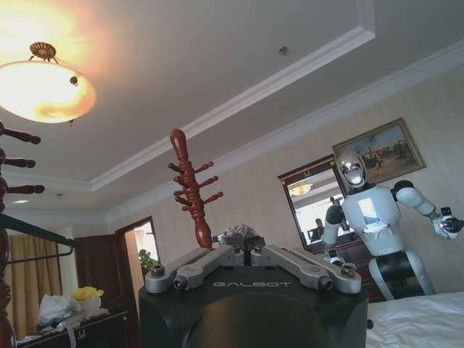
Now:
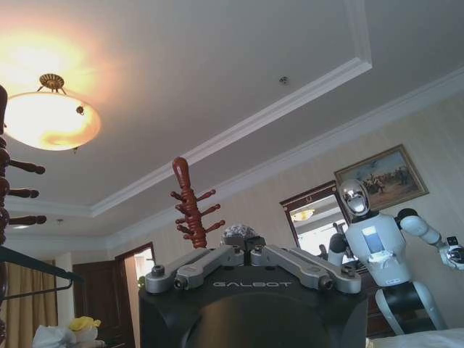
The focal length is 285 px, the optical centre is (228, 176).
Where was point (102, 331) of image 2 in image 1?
[105, 300]
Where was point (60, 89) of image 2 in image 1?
[52, 59]
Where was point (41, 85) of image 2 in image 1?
[32, 55]
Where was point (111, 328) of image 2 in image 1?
[113, 298]
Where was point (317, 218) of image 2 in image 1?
[314, 193]
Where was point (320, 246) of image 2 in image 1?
[317, 220]
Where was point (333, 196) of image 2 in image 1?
[331, 170]
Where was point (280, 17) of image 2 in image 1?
out of view
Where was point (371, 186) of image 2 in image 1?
[369, 160]
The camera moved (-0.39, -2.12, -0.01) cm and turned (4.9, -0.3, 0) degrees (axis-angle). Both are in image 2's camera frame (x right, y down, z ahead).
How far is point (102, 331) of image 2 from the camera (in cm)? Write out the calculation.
Same point in image 1: (105, 300)
Lens distortion: small
Without the rotation = (105, 300) rotated by (-4.9, 0.3, 0) degrees = (102, 330)
Parallax in y = 330 - 331 = -1 px, too small to triangulate
Depth by eye ≈ 435.8 cm
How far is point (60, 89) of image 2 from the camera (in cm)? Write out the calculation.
Same point in image 1: (52, 59)
Lens distortion: small
Without the rotation = (52, 59) rotated by (-4.9, 0.3, 0) degrees = (59, 87)
Parallax in y = 87 - 89 = -2 px, too small to triangulate
Depth by eye ≈ 203.8 cm
